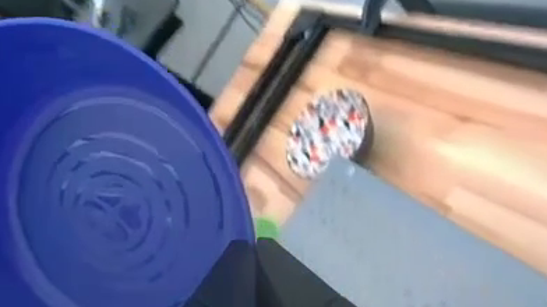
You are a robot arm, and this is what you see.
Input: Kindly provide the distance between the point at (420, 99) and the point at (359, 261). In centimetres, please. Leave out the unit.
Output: 28.7
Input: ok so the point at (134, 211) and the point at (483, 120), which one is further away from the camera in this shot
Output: point at (483, 120)
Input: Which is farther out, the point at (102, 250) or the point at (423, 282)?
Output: point at (423, 282)
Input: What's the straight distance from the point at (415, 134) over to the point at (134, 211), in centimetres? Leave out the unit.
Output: 46.1
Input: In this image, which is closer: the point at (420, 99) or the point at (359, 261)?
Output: point at (359, 261)
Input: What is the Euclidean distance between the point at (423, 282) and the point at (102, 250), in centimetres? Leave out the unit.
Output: 23.2
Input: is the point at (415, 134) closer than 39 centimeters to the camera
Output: no
